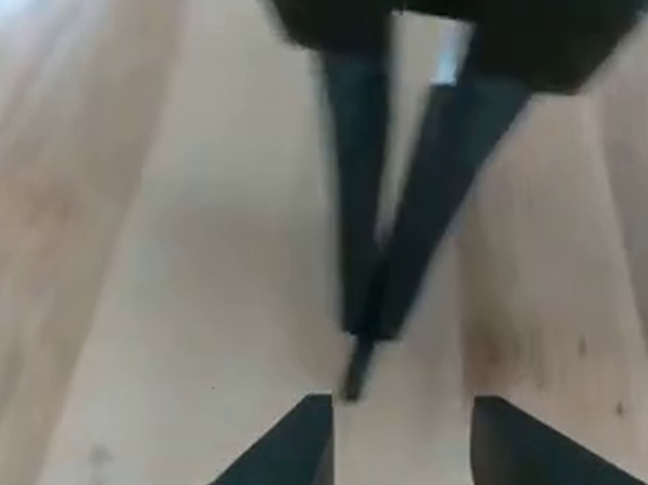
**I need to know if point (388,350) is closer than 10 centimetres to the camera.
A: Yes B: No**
B

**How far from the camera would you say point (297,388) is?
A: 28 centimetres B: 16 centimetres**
B

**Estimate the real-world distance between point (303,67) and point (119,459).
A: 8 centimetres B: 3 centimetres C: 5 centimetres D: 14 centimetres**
D

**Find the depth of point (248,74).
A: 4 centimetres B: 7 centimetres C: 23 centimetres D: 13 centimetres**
C

